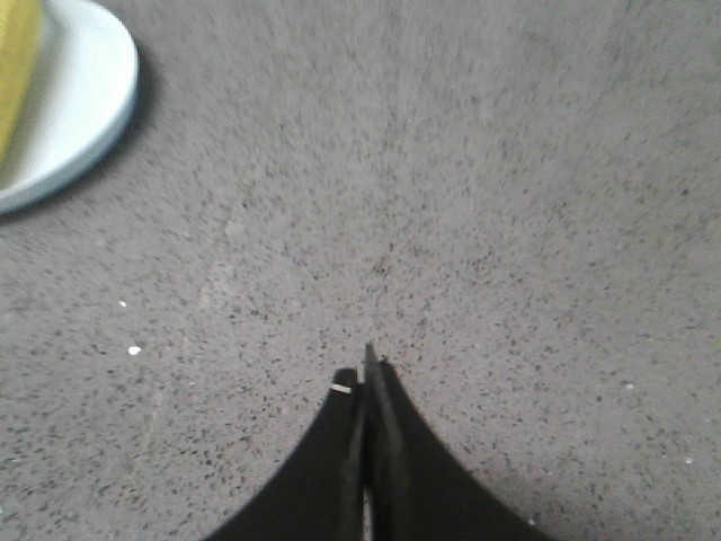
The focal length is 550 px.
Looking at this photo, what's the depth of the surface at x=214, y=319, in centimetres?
Relative to the camera, the surface at x=214, y=319 sits at a depth of 26.3 cm.
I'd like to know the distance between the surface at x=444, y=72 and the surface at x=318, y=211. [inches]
Going straight from the surface at x=444, y=72 to the surface at x=318, y=211 covers 5.3 in.
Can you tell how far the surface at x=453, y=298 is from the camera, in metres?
Relative to the camera, the surface at x=453, y=298 sits at a depth of 0.266 m.
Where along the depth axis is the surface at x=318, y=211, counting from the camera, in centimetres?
The surface at x=318, y=211 has a depth from the camera of 29.8 cm.
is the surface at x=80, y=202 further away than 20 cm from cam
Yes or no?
Yes
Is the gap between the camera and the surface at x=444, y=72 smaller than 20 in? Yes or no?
Yes
